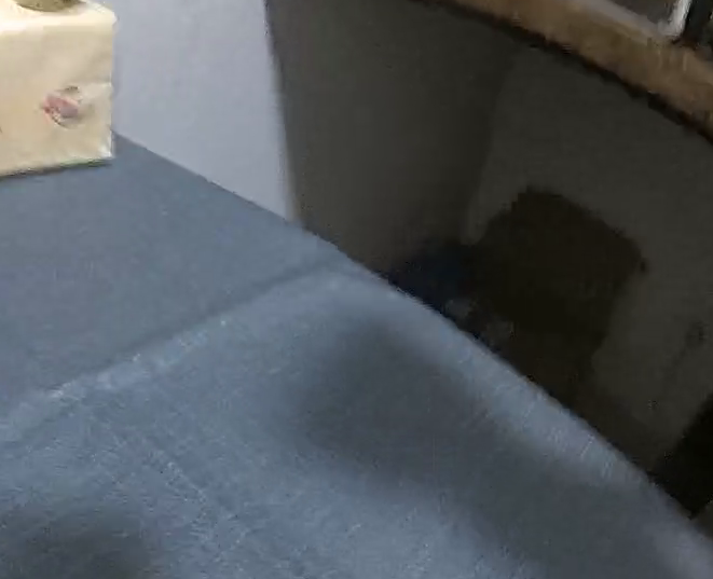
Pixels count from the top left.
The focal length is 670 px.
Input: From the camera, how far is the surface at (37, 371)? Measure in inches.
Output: 6.9 inches
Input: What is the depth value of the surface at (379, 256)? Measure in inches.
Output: 40.6 inches
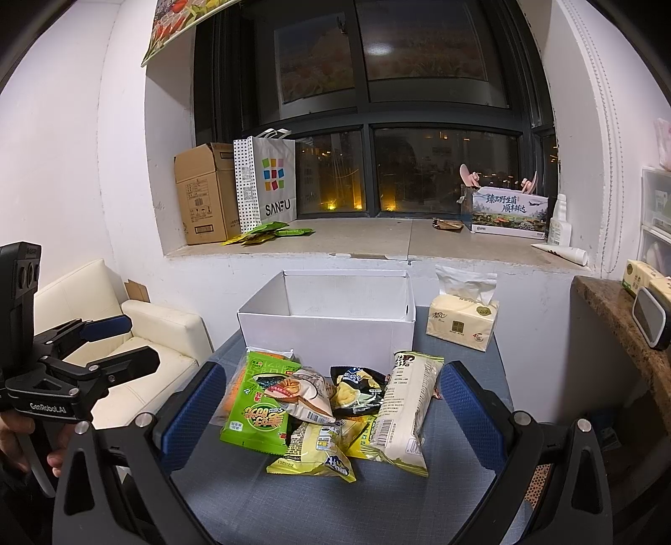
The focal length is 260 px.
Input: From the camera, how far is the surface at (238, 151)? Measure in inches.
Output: 32.6 inches
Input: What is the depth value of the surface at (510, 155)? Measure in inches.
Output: 30.4 inches
